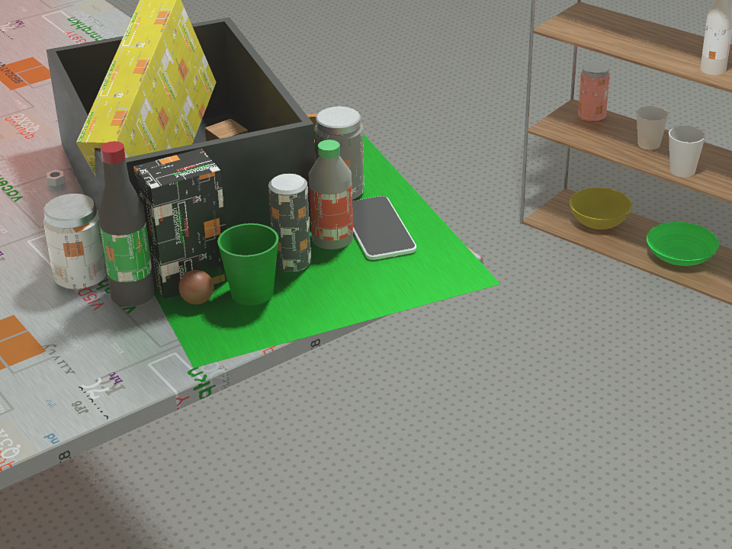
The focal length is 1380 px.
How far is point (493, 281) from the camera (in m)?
1.91
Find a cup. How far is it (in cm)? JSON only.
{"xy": [249, 261], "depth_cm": 182.3}
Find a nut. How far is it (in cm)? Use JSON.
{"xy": [56, 178], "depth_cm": 214.4}
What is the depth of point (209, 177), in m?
1.83
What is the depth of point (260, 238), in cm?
188.7
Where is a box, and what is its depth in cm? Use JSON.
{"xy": [182, 217], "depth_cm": 183.8}
